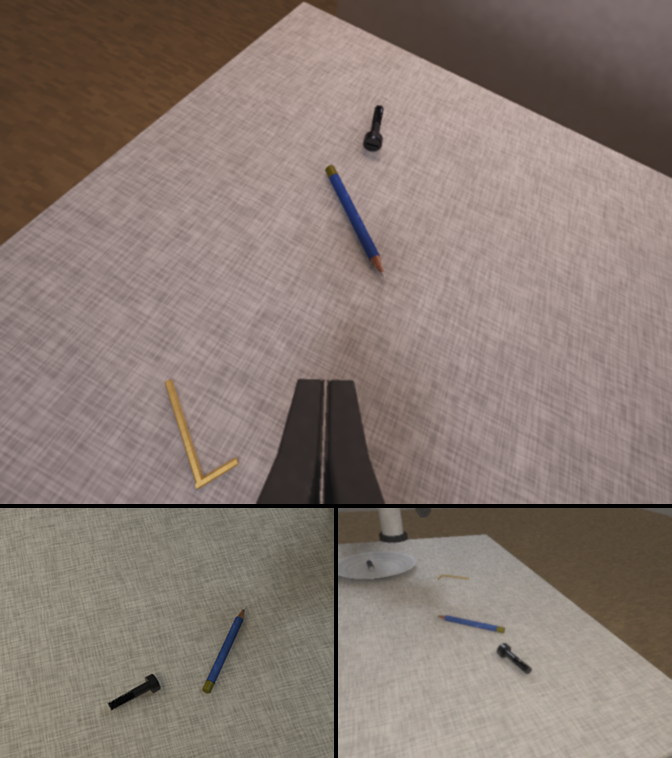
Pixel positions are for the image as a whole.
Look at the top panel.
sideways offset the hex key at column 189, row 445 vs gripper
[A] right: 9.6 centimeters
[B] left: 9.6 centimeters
B
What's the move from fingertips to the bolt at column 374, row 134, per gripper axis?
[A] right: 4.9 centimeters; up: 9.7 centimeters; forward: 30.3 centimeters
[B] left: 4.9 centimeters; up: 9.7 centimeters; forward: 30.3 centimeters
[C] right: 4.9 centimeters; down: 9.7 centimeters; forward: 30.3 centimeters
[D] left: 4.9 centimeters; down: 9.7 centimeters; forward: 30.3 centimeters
A
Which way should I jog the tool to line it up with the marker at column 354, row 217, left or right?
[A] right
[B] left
A
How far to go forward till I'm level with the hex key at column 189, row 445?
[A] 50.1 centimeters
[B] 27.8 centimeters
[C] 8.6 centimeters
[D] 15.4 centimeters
C
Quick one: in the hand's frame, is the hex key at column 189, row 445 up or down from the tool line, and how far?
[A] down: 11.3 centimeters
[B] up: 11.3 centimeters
A
